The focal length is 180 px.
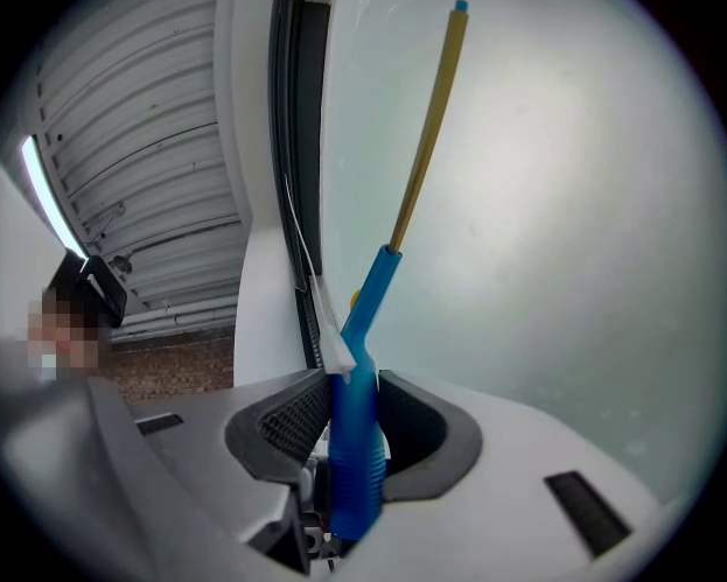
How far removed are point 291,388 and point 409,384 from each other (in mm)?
52

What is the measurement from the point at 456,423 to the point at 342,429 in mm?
64

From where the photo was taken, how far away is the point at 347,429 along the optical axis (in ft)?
0.267

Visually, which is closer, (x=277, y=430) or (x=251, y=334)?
(x=277, y=430)

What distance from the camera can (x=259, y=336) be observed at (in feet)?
1.687

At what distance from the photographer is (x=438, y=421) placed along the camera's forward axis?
0.172 ft

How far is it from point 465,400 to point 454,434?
19 mm

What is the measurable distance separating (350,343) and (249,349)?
0.546 metres

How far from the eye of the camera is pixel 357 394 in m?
0.087

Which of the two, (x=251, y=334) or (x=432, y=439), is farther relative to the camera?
(x=251, y=334)

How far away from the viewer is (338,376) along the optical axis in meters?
0.093

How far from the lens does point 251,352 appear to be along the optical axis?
479mm

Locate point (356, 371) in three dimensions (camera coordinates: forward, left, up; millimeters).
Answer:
(92, 4, -44)

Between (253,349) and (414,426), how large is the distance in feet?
1.881

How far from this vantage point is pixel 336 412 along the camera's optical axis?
0.087 meters

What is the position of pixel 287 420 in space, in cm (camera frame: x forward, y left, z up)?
(5.8, 3.0, -5.2)

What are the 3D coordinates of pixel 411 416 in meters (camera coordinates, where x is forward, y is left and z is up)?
(0.066, -0.021, -0.055)

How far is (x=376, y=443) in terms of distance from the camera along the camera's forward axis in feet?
0.264

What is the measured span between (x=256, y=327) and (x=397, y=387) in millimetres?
596

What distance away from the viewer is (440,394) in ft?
0.208
